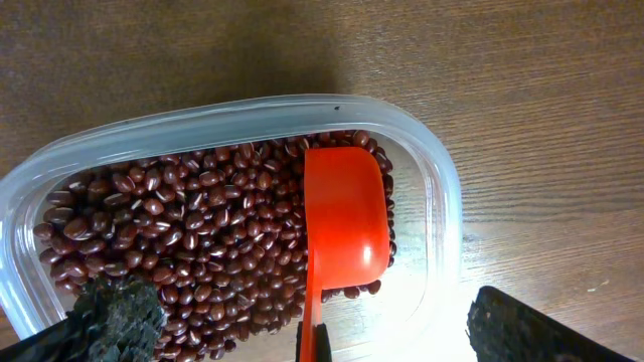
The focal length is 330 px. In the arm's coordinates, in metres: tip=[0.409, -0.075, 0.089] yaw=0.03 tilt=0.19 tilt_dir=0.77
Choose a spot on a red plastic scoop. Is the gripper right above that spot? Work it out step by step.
Red plastic scoop: at (345, 206)
Spot straight below the gripper: (302, 225)
Offset right in the picture ≈ 0.014 m
Offset up in the picture ≈ 0.016 m
Picture right, in the arm's axes = (cos(yaw), sin(yaw)) = (cos(0.03), sin(0.03)) = (1.000, 0.030)
Picture up, in the arm's axes = (-sin(yaw), cos(yaw)) = (-0.030, 1.000)
Move = offset right × picture right + offset up × picture up = 0.014 × (1.000, 0.030) + 0.016 × (-0.030, 1.000) = (0.014, 0.016) m
New position = tip + move = (0.409, -0.075) + (0.014, 0.016) = (0.423, -0.059) m
Distance to move = √(0.014² + 0.016²) = 0.021 m
Lined up (within 0.02 m)? 0.021 ≥ 0.02, so no
